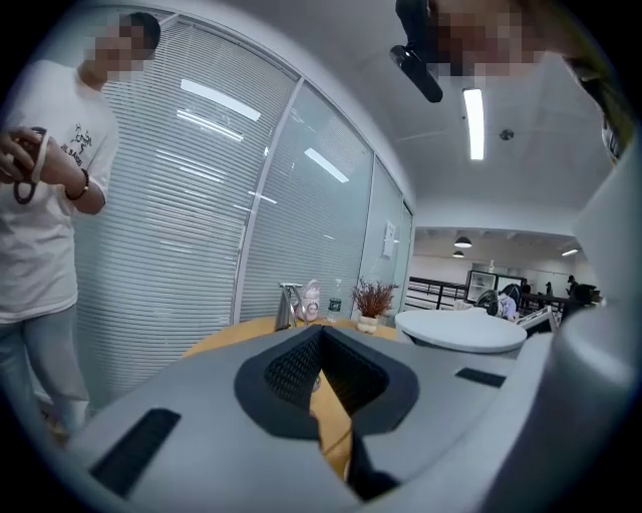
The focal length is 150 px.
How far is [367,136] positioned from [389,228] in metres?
1.154

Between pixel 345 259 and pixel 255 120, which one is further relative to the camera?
pixel 345 259

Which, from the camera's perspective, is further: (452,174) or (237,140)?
(452,174)

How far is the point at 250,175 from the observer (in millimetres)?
662

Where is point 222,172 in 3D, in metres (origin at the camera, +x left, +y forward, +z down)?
(0.451, 0.568, -0.372)

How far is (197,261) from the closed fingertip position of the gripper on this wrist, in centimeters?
69.9

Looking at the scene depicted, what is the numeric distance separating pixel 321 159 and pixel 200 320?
1194 mm

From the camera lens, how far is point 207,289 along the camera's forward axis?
0.585 meters

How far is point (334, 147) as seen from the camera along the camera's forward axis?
3.403 feet

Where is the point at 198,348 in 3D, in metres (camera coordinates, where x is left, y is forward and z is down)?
(0.348, 0.316, 0.267)

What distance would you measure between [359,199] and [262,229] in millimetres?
954

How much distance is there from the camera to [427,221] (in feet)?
9.367

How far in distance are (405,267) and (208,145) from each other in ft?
10.540

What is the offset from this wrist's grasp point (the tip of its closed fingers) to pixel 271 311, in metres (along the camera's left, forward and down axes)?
(0.295, 0.704, 0.274)

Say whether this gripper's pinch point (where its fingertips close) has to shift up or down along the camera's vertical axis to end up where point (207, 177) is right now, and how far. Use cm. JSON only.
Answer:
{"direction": "up", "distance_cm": 38.8}

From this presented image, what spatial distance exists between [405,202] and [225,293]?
113.75 inches

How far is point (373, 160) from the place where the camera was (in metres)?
1.470

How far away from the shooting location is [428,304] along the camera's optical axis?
3.030 metres

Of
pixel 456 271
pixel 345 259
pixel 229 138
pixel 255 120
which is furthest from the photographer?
pixel 456 271

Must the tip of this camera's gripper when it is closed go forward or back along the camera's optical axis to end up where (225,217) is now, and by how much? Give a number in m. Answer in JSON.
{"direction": "forward", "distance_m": 0.503}

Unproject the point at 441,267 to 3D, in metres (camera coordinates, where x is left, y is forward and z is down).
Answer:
(-4.243, 4.506, 0.453)

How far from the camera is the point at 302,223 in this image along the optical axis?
90.7 cm

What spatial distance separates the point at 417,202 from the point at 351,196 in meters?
2.705

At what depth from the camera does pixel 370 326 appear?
652 mm

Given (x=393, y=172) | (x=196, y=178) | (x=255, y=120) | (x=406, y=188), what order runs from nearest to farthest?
(x=196, y=178), (x=255, y=120), (x=393, y=172), (x=406, y=188)

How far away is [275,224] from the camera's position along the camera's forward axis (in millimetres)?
786
